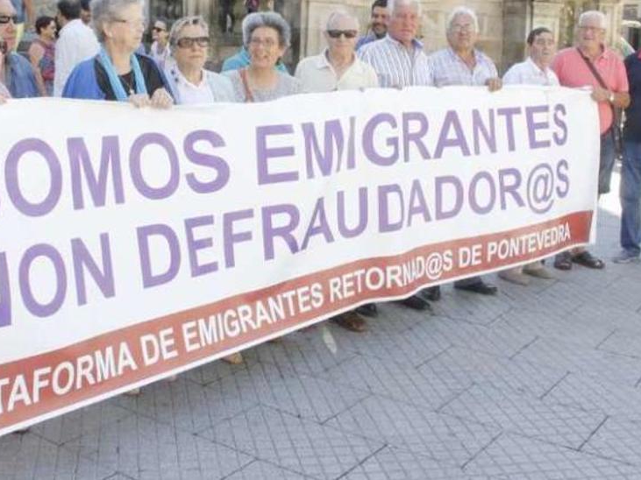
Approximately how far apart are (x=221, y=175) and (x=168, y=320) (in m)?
0.67

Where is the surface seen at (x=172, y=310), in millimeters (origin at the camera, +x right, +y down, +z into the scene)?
(-589, 281, 3818)

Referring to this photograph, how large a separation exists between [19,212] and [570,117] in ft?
13.4

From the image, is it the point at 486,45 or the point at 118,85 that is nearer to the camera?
the point at 118,85

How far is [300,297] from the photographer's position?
451 cm

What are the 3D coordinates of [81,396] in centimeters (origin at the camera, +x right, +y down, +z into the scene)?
(-87, 57, 348)

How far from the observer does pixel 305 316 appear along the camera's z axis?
454cm

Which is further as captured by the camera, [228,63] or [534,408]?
[228,63]

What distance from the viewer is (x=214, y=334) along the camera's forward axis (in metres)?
4.03

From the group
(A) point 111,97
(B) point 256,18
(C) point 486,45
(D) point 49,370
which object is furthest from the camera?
(C) point 486,45

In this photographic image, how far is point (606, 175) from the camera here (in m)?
7.05

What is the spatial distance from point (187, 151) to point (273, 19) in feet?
4.61

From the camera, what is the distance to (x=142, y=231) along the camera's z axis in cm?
369

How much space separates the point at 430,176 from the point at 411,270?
518 mm

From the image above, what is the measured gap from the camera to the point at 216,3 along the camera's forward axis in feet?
48.1

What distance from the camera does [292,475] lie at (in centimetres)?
350

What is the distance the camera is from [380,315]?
5509mm

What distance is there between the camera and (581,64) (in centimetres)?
674

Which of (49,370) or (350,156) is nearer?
(49,370)

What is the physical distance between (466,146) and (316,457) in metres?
2.43

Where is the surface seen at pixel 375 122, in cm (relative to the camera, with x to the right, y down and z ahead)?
(28, -60, 496)

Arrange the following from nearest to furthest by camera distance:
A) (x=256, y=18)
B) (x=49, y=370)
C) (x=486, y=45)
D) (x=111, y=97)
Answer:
1. (x=49, y=370)
2. (x=111, y=97)
3. (x=256, y=18)
4. (x=486, y=45)

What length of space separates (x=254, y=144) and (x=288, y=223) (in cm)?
41
